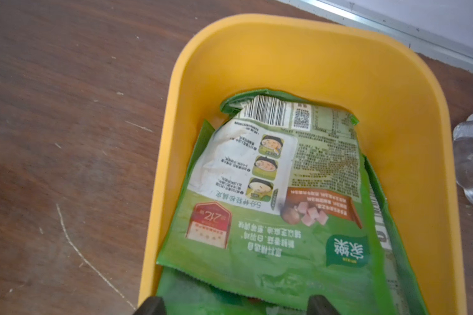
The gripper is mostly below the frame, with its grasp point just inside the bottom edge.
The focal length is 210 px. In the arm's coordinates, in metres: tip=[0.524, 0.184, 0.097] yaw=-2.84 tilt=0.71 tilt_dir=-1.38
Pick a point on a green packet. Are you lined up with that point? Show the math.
Green packet: at (272, 233)
Where the gripper would land, going straight down: (226, 298)
Offset right in the picture ~ 0.028 m
Offset up in the picture ~ 0.028 m
Picture right, in the arm's axes = (cos(yaw), sin(yaw)) = (cos(-2.84), sin(-2.84)) = (-0.955, -0.297)
Picture up, in the arm's axes = (-sin(yaw), cos(yaw)) = (0.297, -0.955)
Move = offset right * picture right + offset up * picture up = 0.028 * (-0.955, -0.297) + 0.028 * (0.297, -0.955) = (-0.018, -0.035) m
New position = tip + move = (0.524, 0.184) + (-0.018, -0.035) = (0.506, 0.149) m
Distance to move = sqrt((-0.018)**2 + (-0.035)**2) = 0.039 m
Lined up (within 0.02 m)? 0.039 >= 0.02, so no
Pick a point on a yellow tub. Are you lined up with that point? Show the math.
Yellow tub: at (349, 68)
Where the gripper would land, going straight down: (226, 298)
Offset right in the picture ~ 0.082 m
Offset up in the picture ~ 0.129 m
Picture right, in the arm's axes = (cos(yaw), sin(yaw)) = (cos(-2.84), sin(-2.84)) = (-0.955, -0.297)
Picture up, in the arm's axes = (-sin(yaw), cos(yaw)) = (0.297, -0.955)
Move = offset right * picture right + offset up * picture up = 0.082 * (-0.955, -0.297) + 0.129 * (0.297, -0.955) = (-0.040, -0.148) m
New position = tip + move = (0.524, 0.184) + (-0.040, -0.148) = (0.484, 0.036) m
Distance to move = sqrt((-0.040)**2 + (-0.148)**2) = 0.153 m
Lined up (within 0.02 m)? 0.153 >= 0.02, so no
